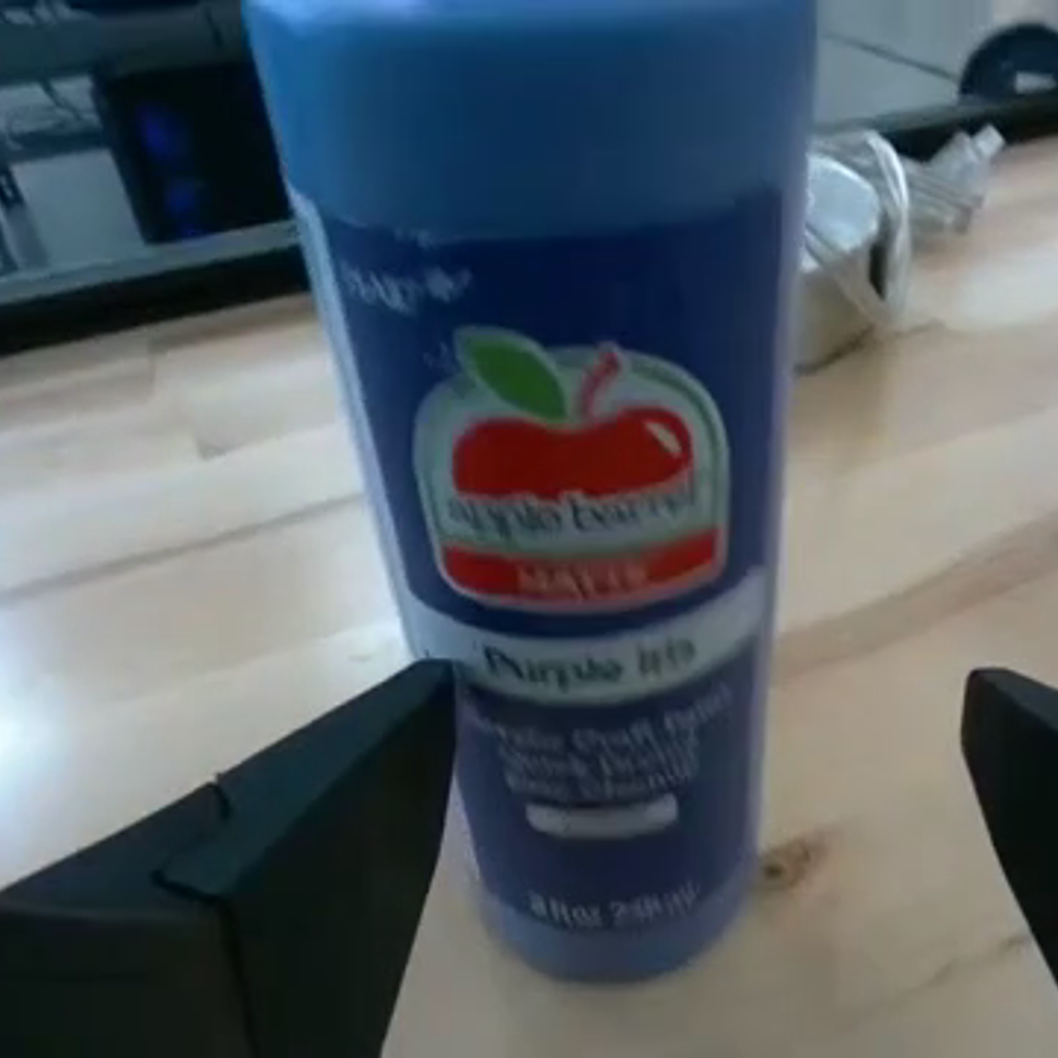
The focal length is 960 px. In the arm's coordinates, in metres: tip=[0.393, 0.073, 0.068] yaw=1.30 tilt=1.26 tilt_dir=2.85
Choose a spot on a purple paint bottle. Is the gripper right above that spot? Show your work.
Purple paint bottle: pixel (574, 442)
Going straight down, the gripper lands at: (694, 818)
Offset right in the image ≈ -0.017 m
Offset up in the image ≈ 0.002 m
Image right, in the arm's axes = (cos(yaw), sin(yaw)) = (cos(1.30), sin(1.30)) = (0.267, 0.964)
Image up, in the arm's axes = (-sin(yaw), cos(yaw)) = (-0.964, 0.267)
Move = offset right · image right + offset up · image up = -0.017 · (0.267, 0.964) + 0.002 · (-0.964, 0.267) = (-0.006, -0.016) m
Target = tip + move = (0.393, 0.073) + (-0.006, -0.016) = (0.387, 0.057) m
Distance to move = √((-0.006)² + (-0.016)²) = 0.017 m
Lined up (within 0.02 m)? 0.017 < 0.02, so yes
